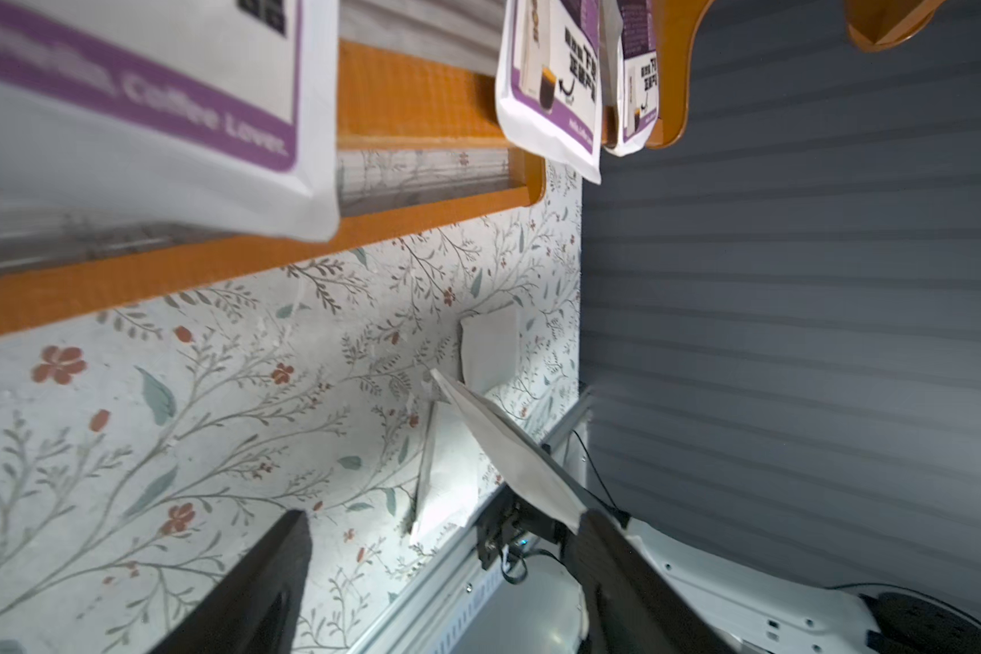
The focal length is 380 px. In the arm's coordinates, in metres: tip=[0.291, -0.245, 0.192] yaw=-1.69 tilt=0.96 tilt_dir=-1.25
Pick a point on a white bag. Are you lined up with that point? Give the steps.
White bag: pixel (550, 63)
Where the gripper would land if it went straight down: (175, 390)
Error right in the image ~ 0.067 m
Error up in the image ~ 0.127 m
Image right, in the arm's axes = (cos(yaw), sin(yaw)) = (cos(-1.69), sin(-1.69)) = (-0.119, -0.993)
Image up, in the arm's axes = (-sin(yaw), cos(yaw)) = (0.993, -0.119)
Move = error right * image right + error up * image up = 0.067 * (-0.119, -0.993) + 0.127 * (0.993, -0.119) = (0.118, -0.082) m
Goal = tip + move = (0.291, -0.245) + (0.118, -0.082) = (0.409, -0.327) m
Distance to move = sqrt(0.118**2 + (-0.082)**2) = 0.144 m
Lined up (within 0.02 m)? 0.144 >= 0.02, so no
